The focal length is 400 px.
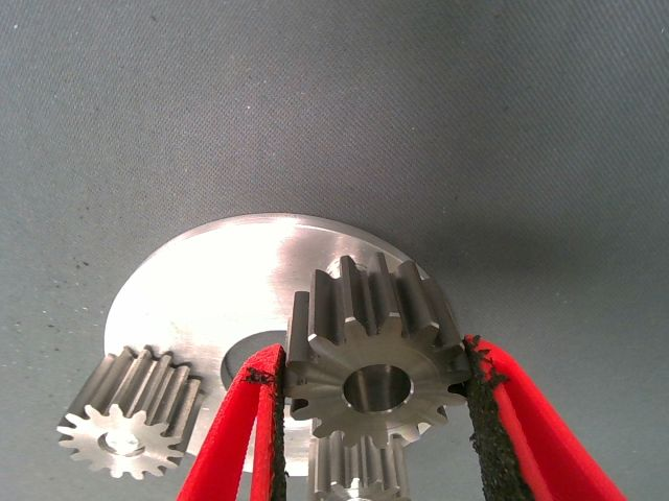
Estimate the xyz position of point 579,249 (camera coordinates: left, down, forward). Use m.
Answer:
(-0.084, 0.002, 0.139)

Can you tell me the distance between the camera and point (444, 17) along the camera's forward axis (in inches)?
3.99

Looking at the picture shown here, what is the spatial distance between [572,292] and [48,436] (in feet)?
0.763

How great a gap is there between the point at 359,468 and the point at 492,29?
15.7 cm

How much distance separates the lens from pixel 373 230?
13.3 cm

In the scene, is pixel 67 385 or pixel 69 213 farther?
pixel 67 385

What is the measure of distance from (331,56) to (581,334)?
143 mm

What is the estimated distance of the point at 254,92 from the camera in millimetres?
110

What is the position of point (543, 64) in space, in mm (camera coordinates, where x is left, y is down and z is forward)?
(-55, -49, 108)

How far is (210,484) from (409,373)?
0.044 meters

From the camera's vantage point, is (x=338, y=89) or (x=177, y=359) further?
(x=177, y=359)

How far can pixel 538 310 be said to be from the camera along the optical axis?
15.3 cm

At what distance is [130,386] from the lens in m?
0.134

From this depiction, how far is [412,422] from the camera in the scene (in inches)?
3.72

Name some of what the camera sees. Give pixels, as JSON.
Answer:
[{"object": "smaller gear", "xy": [376, 365]}]

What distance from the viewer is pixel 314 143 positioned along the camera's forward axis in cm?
11.8

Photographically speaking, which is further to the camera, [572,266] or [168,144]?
[572,266]

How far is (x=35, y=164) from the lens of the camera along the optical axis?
0.117m
